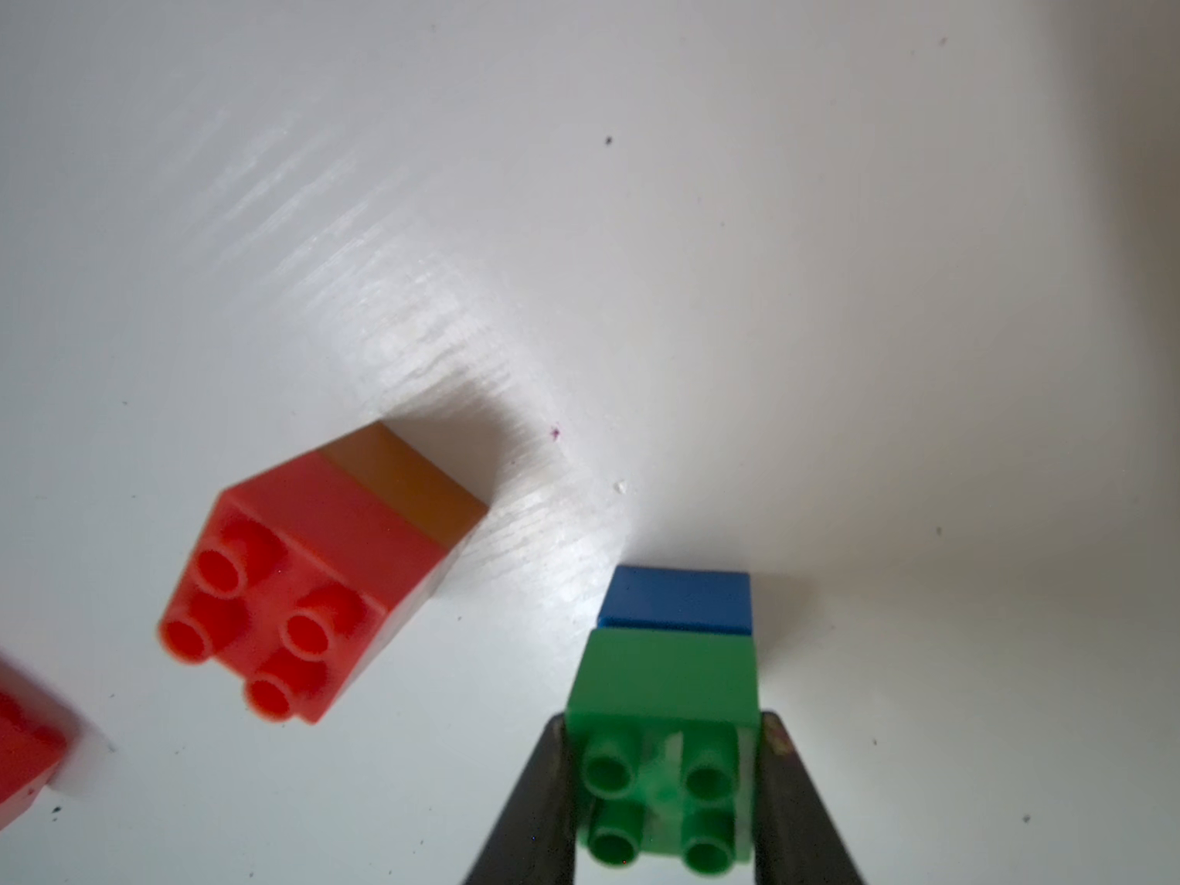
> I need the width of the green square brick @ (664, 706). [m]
0.029 metres
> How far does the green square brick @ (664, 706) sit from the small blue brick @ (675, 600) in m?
0.026 metres
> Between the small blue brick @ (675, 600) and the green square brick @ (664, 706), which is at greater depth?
the small blue brick
